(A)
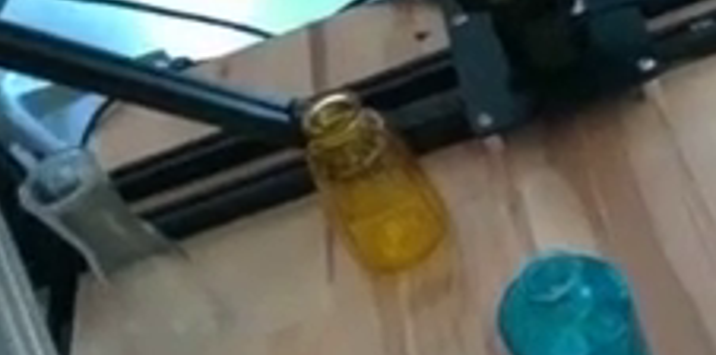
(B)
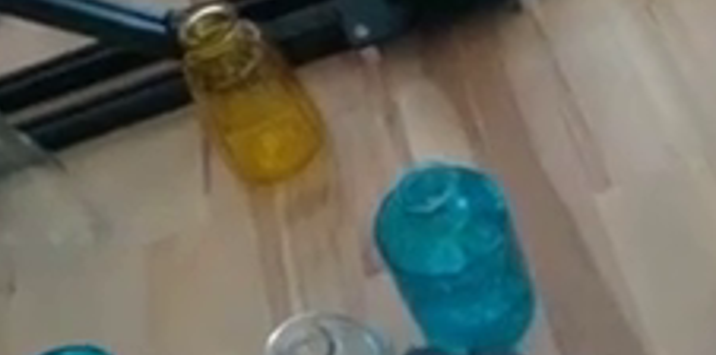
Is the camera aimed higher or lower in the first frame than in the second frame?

higher

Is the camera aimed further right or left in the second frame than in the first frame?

right

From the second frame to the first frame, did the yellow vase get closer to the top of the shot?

no

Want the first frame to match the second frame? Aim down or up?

down

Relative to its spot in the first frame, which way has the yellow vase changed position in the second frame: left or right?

left

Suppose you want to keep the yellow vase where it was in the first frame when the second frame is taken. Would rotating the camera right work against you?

yes

